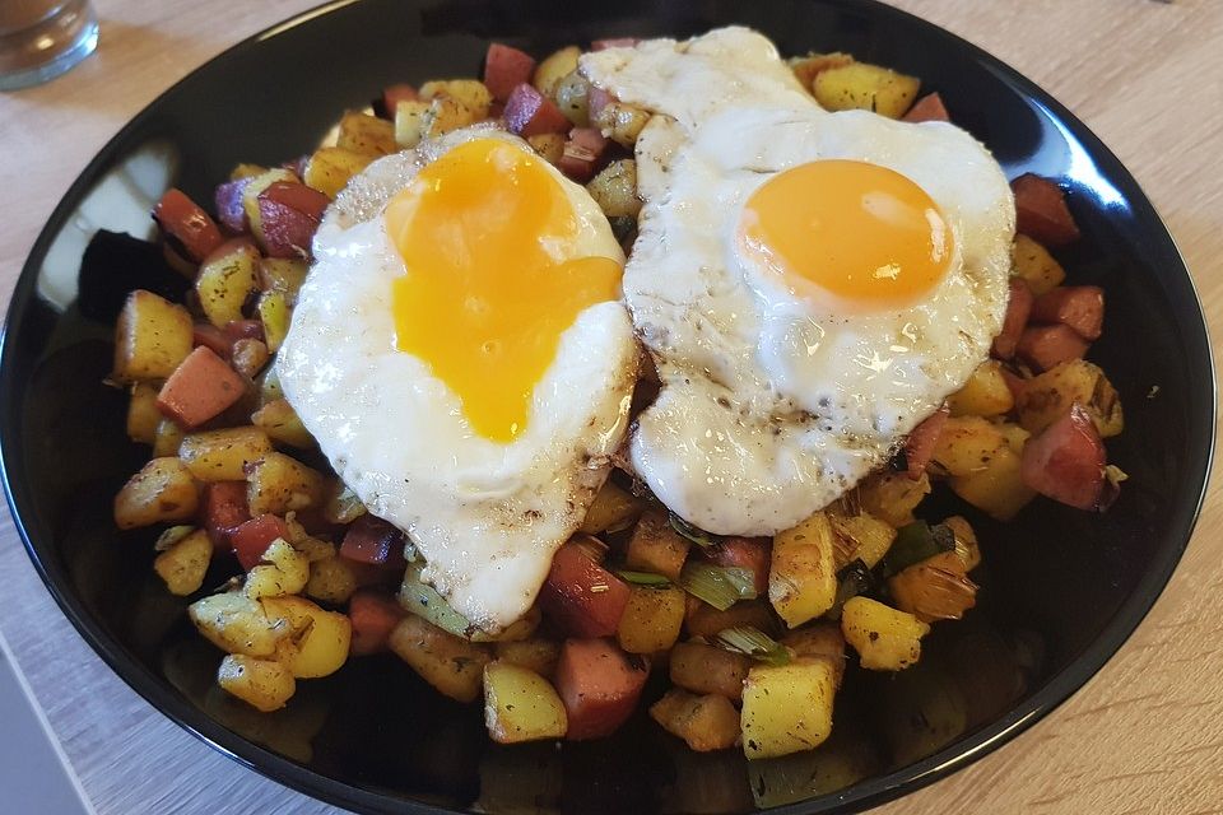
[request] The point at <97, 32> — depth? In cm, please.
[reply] 40.8 centimetres
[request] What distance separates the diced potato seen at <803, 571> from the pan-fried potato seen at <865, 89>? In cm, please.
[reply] 14.1 centimetres
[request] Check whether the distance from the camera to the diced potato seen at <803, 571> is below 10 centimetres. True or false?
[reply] false
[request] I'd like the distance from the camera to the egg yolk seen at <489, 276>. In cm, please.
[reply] 30.3 centimetres
